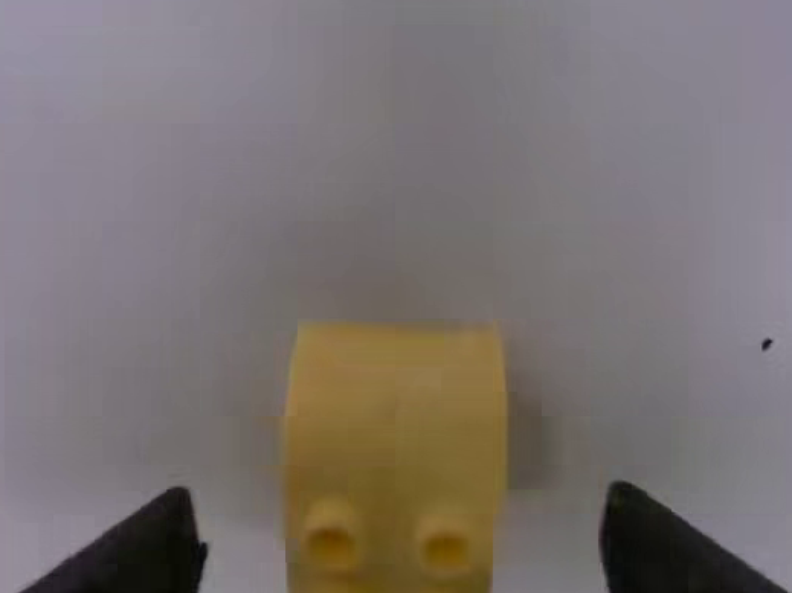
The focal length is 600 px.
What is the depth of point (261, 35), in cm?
8.2
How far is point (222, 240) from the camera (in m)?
0.09
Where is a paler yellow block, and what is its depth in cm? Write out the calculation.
Pixel: (397, 409)
Edge pixels: (285, 485), (504, 491)
Size in pixels = √((504 − 285)² + (491 − 485)²) = 219 px
Real size ≈ 3.1 cm
Distance = focal length × real size ÷ size in pixels = 600 × 3.1 ÷ 219 = 8.5 cm
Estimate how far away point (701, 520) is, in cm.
11.0
